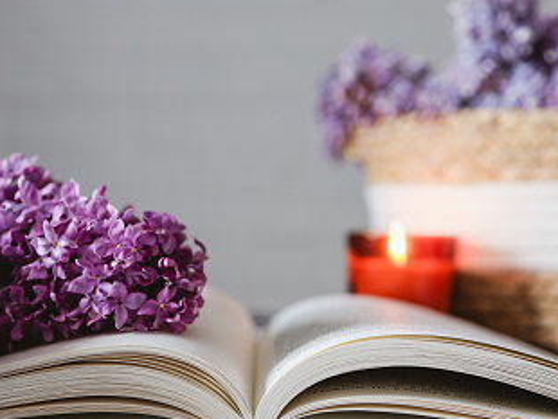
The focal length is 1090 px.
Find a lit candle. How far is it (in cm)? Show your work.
Pixel: (402, 267)
Endpoints: (348, 256), (452, 277)
Size in pixels = sqrt((452 - 348)^2 + (277 - 256)^2) = 106 px
Real size ≈ 5.6 cm
Depth = focal length * real size / size in pixels = 1090 * 5.6 / 106 = 57.6 cm
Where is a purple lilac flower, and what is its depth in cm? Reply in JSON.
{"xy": [42, 249], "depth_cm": 39.6}
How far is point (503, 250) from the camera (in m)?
0.564
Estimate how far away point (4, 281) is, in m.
0.411
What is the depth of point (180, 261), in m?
0.408
